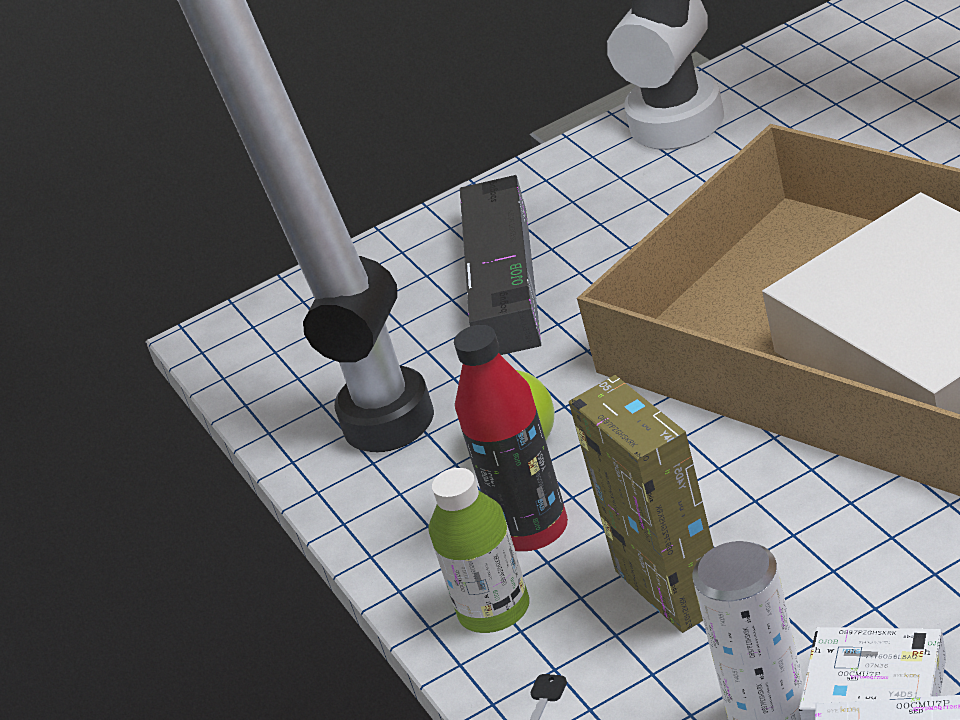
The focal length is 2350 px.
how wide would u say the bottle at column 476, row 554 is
0.05 metres.
